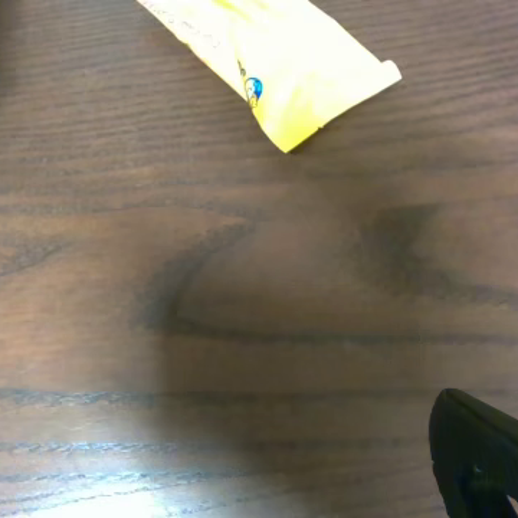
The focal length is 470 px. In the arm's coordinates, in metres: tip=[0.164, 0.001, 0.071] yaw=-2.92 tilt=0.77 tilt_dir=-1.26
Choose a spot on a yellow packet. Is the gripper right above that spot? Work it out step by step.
Yellow packet: pixel (278, 49)
Where the gripper would land: (215, 424)
Offset right in the picture ≈ 0.028 m
Offset up in the picture ≈ 0.143 m
Picture right, in the arm's axes = (cos(yaw), sin(yaw)) = (cos(-2.92), sin(-2.92)) = (-0.976, -0.220)
Picture up, in the arm's axes = (-sin(yaw), cos(yaw)) = (0.220, -0.976)
Move = offset right * picture right + offset up * picture up = 0.028 * (-0.976, -0.220) + 0.143 * (0.220, -0.976) = (0.004, -0.146) m
Goal = tip + move = (0.164, 0.001) + (0.004, -0.146) = (0.168, -0.145) m
Length of the move = sqrt(0.004^2 + (-0.146)^2) = 0.146 m
Lined up (within 0.02 m)? 0.146 >= 0.02, so no
